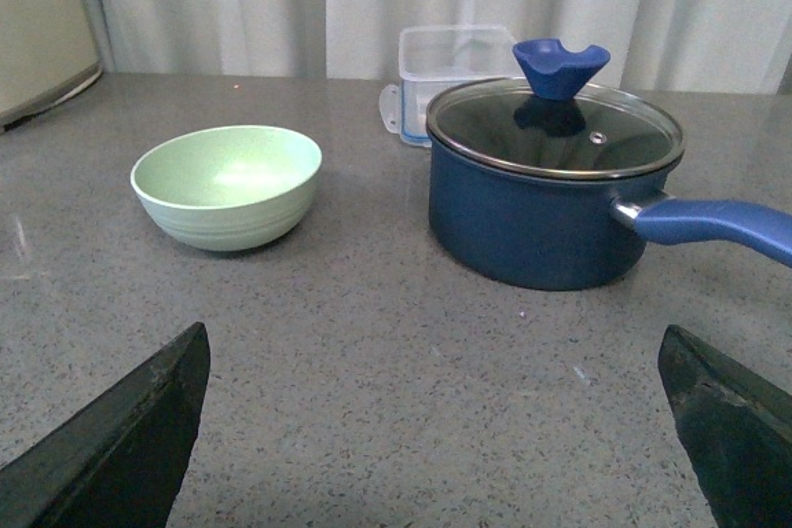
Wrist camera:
To focus on the cream toaster instead of the blue handle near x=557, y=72, should a photographer set the lens nearer or farther?
Farther.
Seen from behind a backlit sign showing this photo, does the cream toaster appear to the right or left of the blue handle?
Right.
Suppose the blue handle leans over sideways onto the cream toaster. Which side of the blue handle should be propped, left or right, camera's view?
Left.
Suppose someone insists the blue handle is not closer to the camera than the cream toaster. Are they right or wrong?
Wrong.
Hooking the green bowl near x=227, y=189 and towing it leftward across the picture would take it which way, toward the centre or away from the centre?
Away from the centre.
